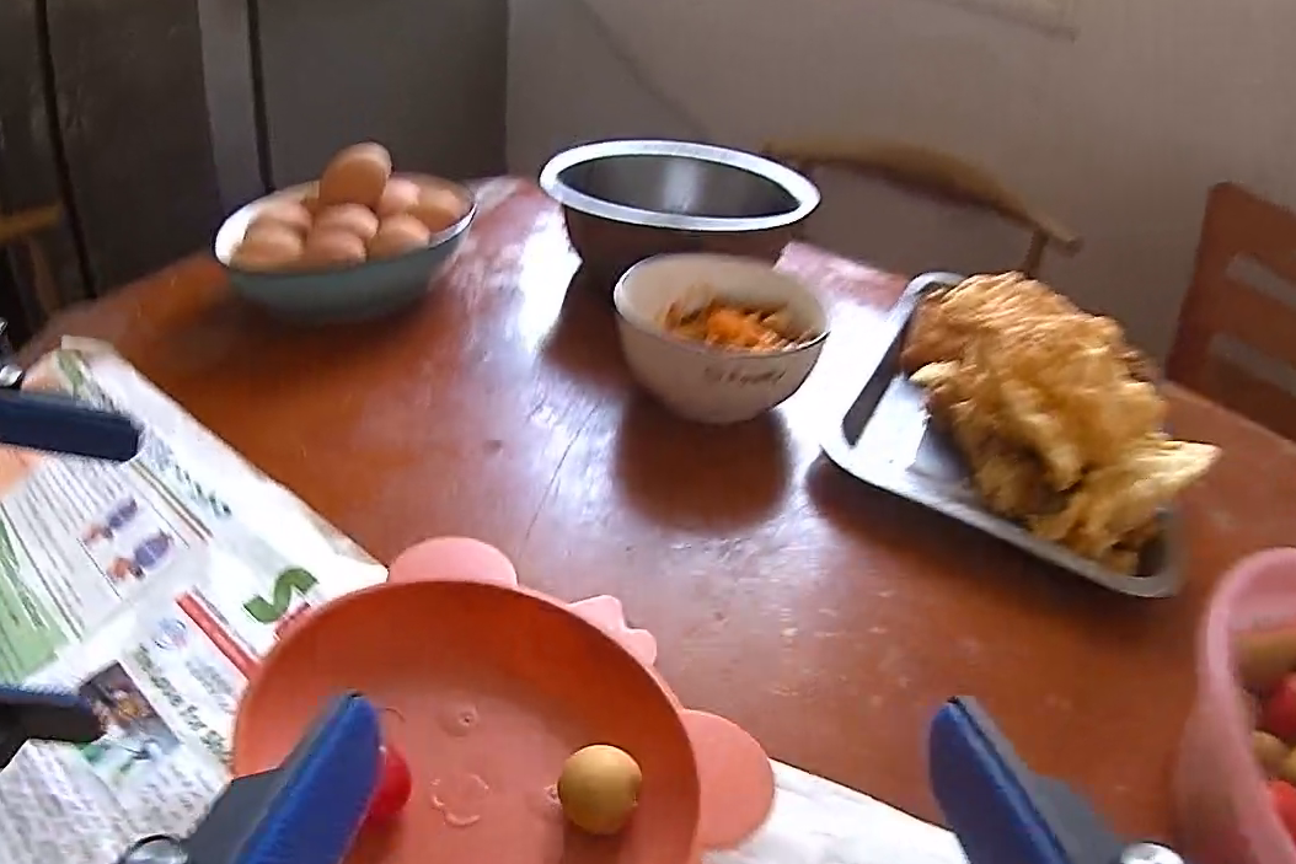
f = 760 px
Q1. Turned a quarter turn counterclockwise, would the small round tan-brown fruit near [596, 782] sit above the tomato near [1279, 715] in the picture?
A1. no

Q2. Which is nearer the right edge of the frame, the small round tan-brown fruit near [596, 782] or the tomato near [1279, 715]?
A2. the tomato

